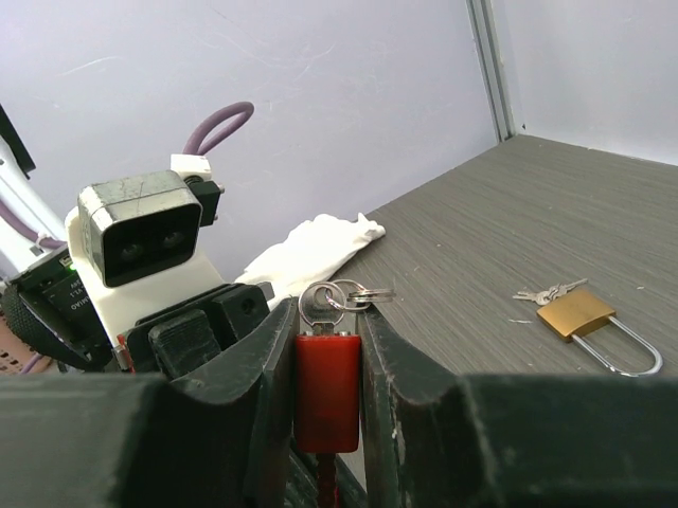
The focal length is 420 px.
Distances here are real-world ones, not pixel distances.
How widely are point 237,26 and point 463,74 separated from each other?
44.5cm

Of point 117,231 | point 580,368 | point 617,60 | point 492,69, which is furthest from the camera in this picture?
point 492,69

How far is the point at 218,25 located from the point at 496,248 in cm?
56.9

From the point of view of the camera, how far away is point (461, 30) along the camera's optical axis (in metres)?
0.795

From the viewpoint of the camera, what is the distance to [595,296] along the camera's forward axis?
0.444 meters

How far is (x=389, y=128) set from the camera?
83.6 cm

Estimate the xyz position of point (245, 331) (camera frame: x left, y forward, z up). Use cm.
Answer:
(3.8, 18.1, -3.2)

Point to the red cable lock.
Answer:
(326,392)

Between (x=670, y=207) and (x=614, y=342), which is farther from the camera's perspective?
(x=670, y=207)

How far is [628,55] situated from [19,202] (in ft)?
2.428

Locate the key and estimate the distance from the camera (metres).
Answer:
(325,306), 0.133 metres

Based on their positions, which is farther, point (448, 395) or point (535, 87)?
point (535, 87)

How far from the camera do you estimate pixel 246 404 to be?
6.1 centimetres

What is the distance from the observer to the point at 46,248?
30.1 centimetres

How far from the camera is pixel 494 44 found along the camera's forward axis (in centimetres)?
80.2

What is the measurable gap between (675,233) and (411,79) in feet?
1.717

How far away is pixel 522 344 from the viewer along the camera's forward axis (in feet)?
1.416

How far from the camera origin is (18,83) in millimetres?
641

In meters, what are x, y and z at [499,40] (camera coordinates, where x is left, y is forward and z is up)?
(-0.322, 0.799, 0.423)
